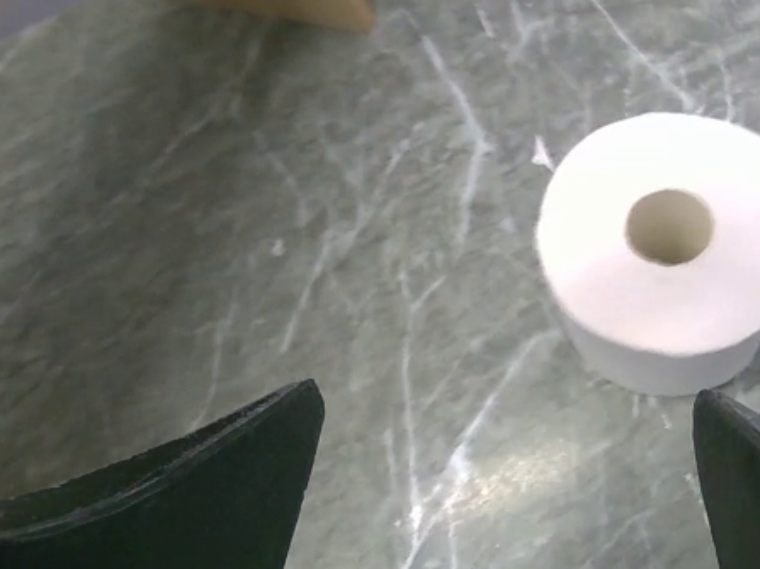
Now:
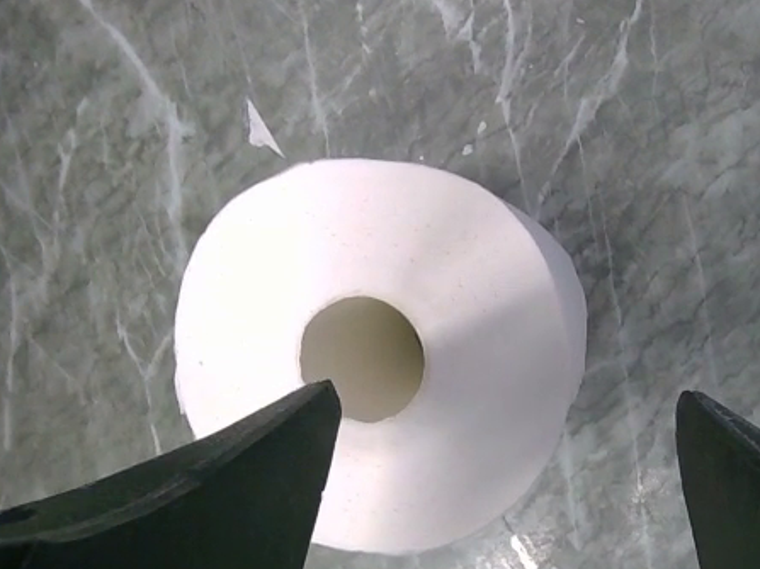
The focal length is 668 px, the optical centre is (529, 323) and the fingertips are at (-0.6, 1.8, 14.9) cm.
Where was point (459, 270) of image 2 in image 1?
[744, 184]
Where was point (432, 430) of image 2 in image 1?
[705, 281]
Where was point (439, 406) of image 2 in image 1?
[713, 266]
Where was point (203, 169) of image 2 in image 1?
[494, 174]
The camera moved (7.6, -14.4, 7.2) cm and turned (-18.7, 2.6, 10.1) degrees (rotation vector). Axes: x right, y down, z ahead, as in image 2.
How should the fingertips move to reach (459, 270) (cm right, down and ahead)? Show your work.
Match in image 1: (744, 184)
Lens distortion: small
Without the rotation = (744, 184) rotated by (18.7, -2.6, -10.1) degrees = (687, -105)
Parallax in y = -105 - 270 = -375 px
Pixels from centre = -105 - 323 = -428 px
Depth = (focal length * move down - pixels from centre * move ahead) / parallax = (668 * (-14.4) - (-428) * 7.2) / (-375) = (-9619.2 - (-3081.6)) / (-375) = -6537.6 / (-375) = 17.4 cm
Right of the camera = (x - centre x) * depth / focal length = (459 - 529) * 17.4 / 668 = -1.8 cm
Down from the camera = (y - centre y) * depth / focal length = (270 - 323) * 17.4 / 668 = -1.4 cm
Offset = (right, down, depth) - fingertips = (-1.8, -1.4, 17.4) - (-0.6, 1.8, 14.9) = (-1.2, -3.2, 2.5) cm
Would the fingertips close on that exact spot? no
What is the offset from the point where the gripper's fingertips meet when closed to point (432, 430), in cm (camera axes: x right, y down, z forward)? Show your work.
Match in image 1: (705, 281)
Lens distortion: small
Without the rotation = (705, 281) rotated by (18.7, -2.6, -10.1) degrees = (655, 21)
Parallax in y = 21 - 430 = -409 px
Pixels from centre = 21 - 323 = -302 px
Depth = (focal length * move down - pixels from centre * move ahead) / parallax = (668 * (-14.4) - (-302) * 7.2) / (-409) = (-9619.2 - (-2174.4)) / (-409) = -7444.8 / (-409) = 18.2 cm
Right of the camera = (x - centre x) * depth / focal length = (432 - 529) * 18.2 / 668 = -2.6 cm
Down from the camera = (y - centre y) * depth / focal length = (430 - 323) * 18.2 / 668 = 2.9 cm
Offset = (right, down, depth) - fingertips = (-2.6, 2.9, 18.2) - (-0.6, 1.8, 14.9) = (-2.0, 1.1, 3.3) cm
Would the fingertips close on that exact spot? no
